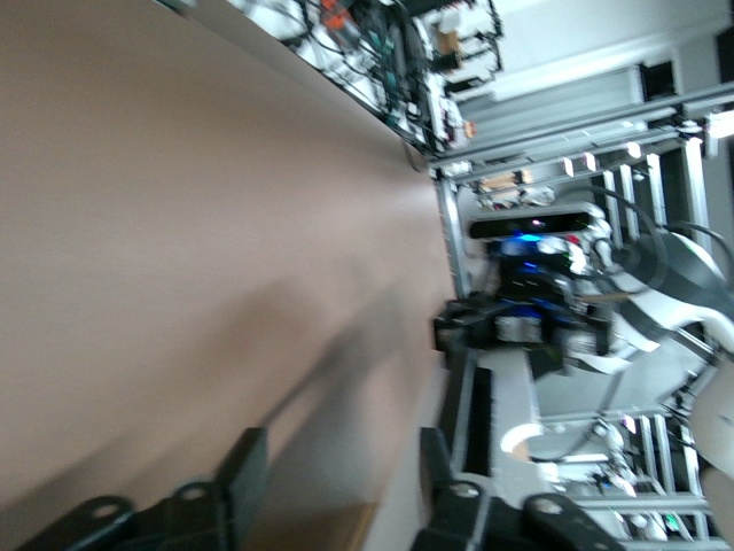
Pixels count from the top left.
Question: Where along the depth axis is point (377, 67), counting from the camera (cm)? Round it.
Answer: 88 centimeters

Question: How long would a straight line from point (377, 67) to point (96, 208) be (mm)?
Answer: 785 millimeters

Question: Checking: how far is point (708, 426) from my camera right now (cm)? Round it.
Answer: 51 centimeters

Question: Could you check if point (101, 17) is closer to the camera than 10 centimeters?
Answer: nope

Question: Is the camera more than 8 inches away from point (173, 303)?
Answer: yep

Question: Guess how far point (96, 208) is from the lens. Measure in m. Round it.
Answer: 0.22 meters

